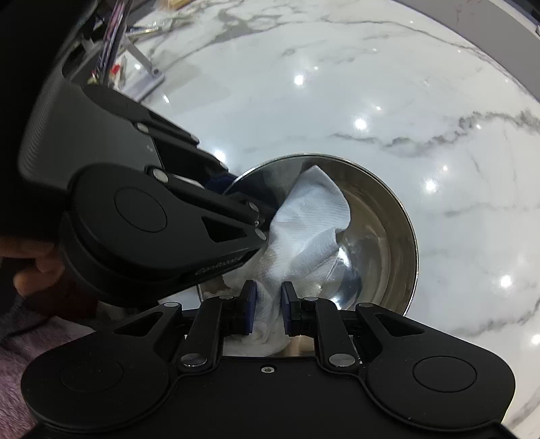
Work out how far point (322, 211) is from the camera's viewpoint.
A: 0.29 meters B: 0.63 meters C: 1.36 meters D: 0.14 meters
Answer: D
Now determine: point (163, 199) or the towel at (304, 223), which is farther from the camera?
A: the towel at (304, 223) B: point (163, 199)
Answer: A
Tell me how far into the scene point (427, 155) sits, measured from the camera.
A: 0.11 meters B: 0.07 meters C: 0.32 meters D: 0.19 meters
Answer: D
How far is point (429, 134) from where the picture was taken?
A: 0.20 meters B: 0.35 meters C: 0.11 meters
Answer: A
